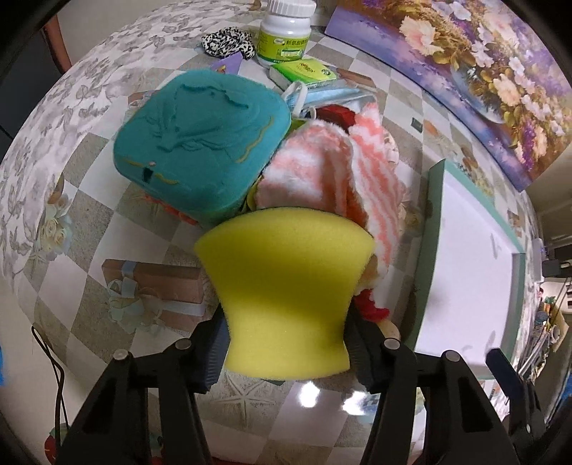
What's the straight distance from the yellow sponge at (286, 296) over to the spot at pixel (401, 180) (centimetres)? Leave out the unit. 19.3
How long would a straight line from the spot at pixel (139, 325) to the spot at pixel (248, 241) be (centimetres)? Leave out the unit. 12.9
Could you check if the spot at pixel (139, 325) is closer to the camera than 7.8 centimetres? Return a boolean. False
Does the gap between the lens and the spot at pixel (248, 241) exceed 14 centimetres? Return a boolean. False
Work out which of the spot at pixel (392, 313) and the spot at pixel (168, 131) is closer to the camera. spot at pixel (168, 131)
